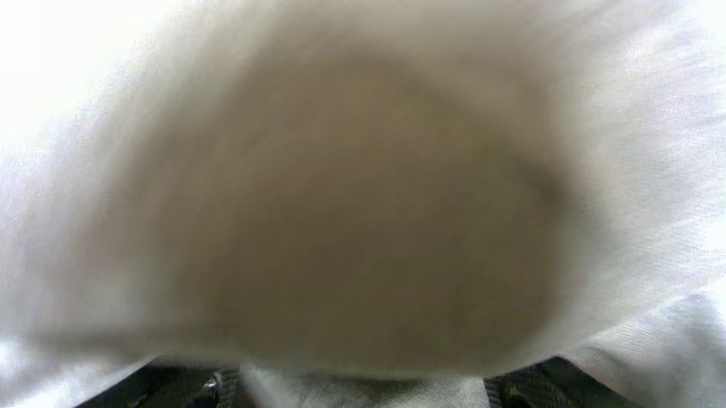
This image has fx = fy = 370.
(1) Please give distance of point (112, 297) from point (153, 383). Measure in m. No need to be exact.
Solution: 0.05 m
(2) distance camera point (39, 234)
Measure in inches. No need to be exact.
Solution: 4 in
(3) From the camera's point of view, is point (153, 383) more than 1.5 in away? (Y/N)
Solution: Y
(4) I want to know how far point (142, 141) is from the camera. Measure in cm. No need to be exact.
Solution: 9 cm
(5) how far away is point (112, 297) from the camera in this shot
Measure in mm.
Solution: 100 mm
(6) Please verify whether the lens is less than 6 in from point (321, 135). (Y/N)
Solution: Y
